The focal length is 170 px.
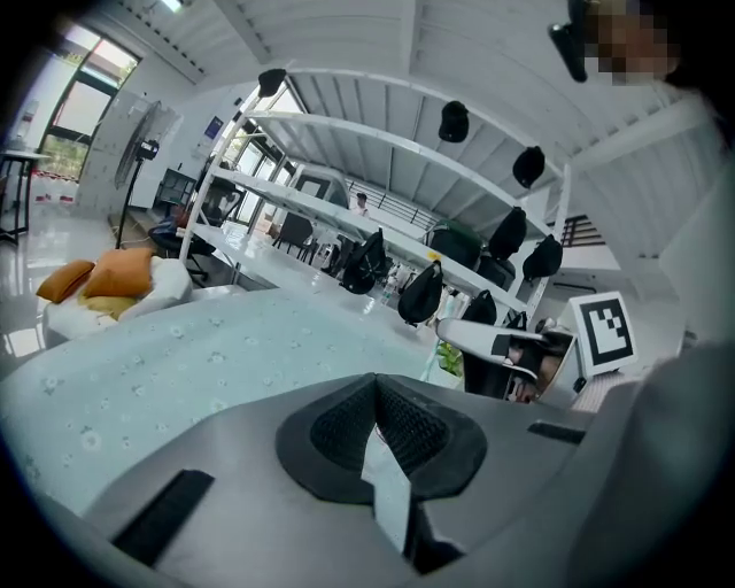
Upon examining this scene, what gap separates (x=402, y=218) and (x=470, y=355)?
5651 mm

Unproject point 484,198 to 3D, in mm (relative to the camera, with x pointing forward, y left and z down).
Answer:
(717, -573, -473)

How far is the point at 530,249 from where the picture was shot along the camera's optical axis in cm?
96.0

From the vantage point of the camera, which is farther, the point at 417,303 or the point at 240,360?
the point at 417,303

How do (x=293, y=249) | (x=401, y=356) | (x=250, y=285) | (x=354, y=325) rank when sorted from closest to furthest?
(x=401, y=356), (x=354, y=325), (x=250, y=285), (x=293, y=249)

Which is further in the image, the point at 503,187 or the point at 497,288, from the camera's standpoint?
the point at 503,187

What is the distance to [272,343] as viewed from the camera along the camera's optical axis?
300mm

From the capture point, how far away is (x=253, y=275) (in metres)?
1.447

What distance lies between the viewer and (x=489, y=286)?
66.8cm

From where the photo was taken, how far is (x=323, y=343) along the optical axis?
0.394 meters

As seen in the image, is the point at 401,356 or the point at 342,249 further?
the point at 342,249

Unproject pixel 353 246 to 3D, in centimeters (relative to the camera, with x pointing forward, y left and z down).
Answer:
(314.2, 31.2, -84.9)

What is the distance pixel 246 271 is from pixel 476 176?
6.128 ft

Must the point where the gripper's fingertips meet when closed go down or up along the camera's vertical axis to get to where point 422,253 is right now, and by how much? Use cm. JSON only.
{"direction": "up", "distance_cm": 21.0}

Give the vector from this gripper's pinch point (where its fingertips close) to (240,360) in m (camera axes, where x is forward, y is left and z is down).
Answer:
(0.114, 0.210, 0.053)

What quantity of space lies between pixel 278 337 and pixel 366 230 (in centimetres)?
51.9

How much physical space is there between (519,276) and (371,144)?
125.4cm

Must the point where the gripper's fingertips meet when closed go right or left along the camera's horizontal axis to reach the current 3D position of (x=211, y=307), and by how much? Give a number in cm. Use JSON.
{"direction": "left", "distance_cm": 33.3}

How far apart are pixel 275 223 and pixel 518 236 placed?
5.669m

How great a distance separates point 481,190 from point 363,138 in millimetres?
621

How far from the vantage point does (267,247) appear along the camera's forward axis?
47.19 inches

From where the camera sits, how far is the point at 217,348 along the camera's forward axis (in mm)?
213

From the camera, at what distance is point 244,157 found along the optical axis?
310.6cm

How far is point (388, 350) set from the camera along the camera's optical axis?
52.9 centimetres

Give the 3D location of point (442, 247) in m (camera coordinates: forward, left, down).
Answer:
(0.793, -0.353, -0.217)

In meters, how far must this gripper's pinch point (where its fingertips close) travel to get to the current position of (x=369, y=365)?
0.310

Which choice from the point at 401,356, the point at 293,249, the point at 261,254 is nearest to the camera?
the point at 401,356
